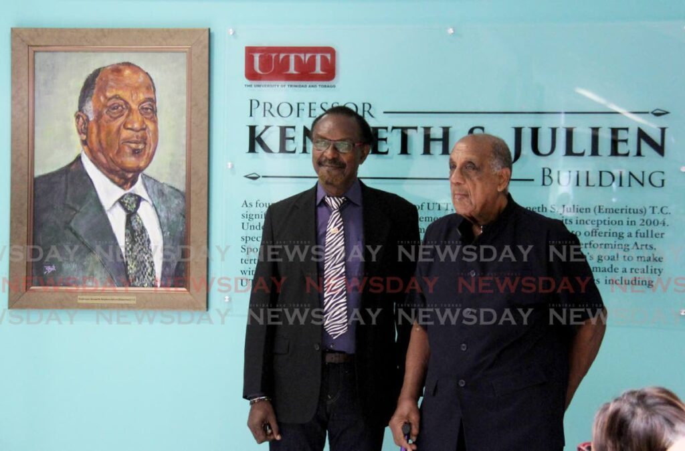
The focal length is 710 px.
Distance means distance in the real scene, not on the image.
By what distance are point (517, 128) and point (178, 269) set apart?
5.13 ft

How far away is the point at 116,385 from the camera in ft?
10.3

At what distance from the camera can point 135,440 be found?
3125 mm

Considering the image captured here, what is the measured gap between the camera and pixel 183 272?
3059 mm

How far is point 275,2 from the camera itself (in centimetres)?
304

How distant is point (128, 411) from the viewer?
3.13 meters

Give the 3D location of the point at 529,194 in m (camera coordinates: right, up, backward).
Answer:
(0.78, 0.13, -2.95)

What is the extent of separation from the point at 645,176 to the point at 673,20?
2.12ft

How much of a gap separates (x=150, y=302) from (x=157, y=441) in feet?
2.05

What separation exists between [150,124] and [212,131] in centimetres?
27

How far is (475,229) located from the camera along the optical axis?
84.0 inches

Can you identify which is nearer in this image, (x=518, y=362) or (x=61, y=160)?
(x=518, y=362)

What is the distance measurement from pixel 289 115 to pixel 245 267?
0.68 m

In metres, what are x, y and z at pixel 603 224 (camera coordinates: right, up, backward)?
(1.08, 0.00, -2.92)

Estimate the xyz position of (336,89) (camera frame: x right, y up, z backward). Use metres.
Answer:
(-0.02, 0.58, -3.01)

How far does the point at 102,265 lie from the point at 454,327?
174 centimetres

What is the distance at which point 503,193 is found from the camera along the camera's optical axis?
2.09m

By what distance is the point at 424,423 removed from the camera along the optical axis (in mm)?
2070

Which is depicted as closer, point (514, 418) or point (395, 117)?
point (514, 418)

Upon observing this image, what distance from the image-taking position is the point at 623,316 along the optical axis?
292cm
